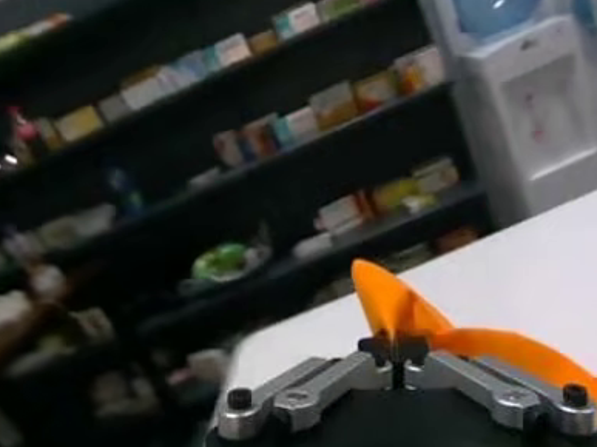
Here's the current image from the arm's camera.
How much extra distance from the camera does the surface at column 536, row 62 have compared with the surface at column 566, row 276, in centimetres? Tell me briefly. Approximately 91 centimeters.
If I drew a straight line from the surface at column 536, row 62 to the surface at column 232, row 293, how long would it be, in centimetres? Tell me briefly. About 122 centimeters apart.
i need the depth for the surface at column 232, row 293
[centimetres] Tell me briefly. 180 centimeters.
